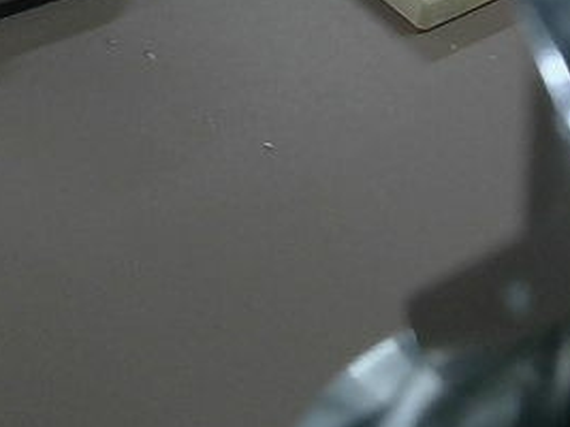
Can you tell me whether the spot at 261,3 or the spot at 56,265 is closer to the camera?
the spot at 56,265

I want to know how far the spot at 69,212 is from the camera. Report lengths in m. Round it.
0.39 m

Depth check: which is nearer the camera, the spot at 259,178 or the spot at 396,5?
the spot at 259,178

Give me the range from the camera to the spot at 515,105. Report lengths in m. Round it.
0.40 m

